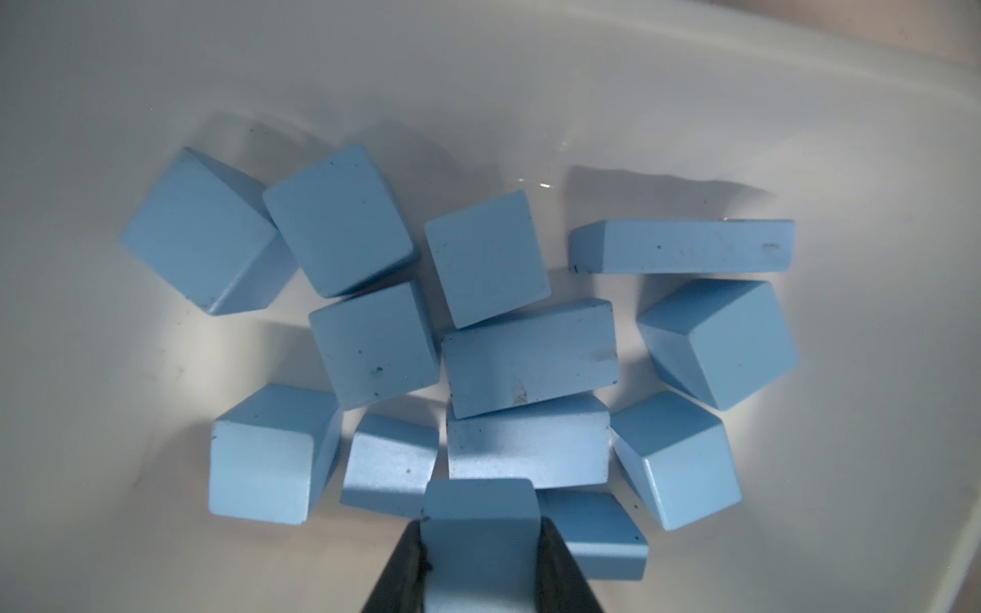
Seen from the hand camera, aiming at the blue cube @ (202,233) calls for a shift up.
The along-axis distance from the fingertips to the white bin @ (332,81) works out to 2.7 in.
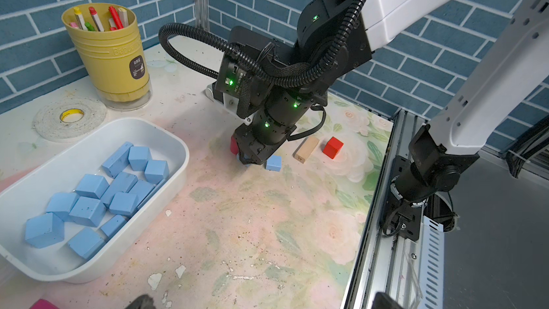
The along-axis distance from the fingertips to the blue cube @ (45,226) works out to 6.7 in.
